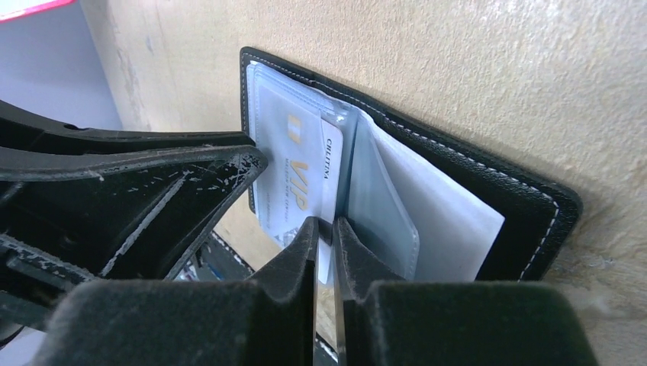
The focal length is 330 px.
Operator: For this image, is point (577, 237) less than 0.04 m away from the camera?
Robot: no
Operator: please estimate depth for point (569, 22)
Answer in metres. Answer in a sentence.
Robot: It's about 0.068 m away.
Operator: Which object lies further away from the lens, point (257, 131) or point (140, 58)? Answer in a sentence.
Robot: The farther one is point (140, 58).
